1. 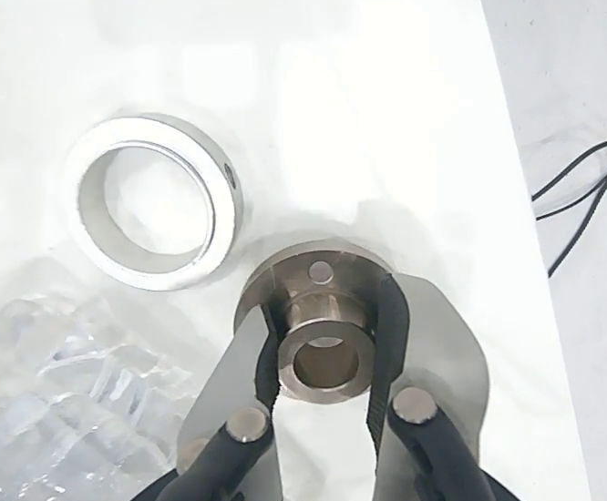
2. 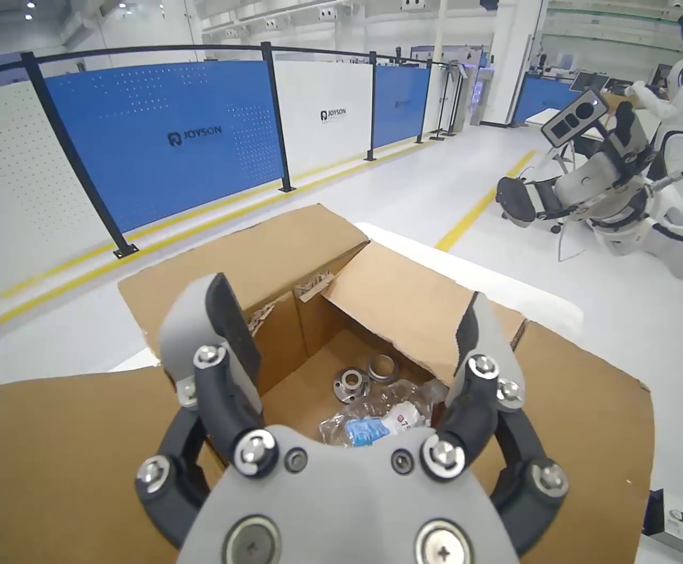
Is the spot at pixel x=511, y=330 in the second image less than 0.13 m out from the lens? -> No.
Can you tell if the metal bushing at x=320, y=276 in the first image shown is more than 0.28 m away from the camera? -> No.
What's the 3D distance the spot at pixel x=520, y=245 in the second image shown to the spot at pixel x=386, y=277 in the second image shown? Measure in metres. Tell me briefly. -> Close to 2.043 m.
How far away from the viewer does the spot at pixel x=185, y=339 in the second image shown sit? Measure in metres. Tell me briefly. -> I'd say 0.085 m.
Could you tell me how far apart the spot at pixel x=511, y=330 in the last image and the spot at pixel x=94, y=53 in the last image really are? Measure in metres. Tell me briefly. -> The distance is about 2.289 m.
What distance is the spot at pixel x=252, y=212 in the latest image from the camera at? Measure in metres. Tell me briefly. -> 2.266 m.
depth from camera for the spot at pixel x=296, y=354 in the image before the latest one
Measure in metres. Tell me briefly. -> 0.125 m, roughly.
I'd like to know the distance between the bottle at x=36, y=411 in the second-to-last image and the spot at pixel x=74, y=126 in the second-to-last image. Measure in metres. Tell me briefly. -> About 0.079 m.
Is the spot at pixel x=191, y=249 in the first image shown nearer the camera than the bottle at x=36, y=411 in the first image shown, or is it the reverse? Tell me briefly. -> Should be the bottle at x=36, y=411 in the first image shown.
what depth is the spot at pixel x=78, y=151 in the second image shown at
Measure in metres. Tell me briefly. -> Around 1.344 m.
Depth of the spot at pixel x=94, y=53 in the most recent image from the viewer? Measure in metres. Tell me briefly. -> Its depth is about 1.245 m.
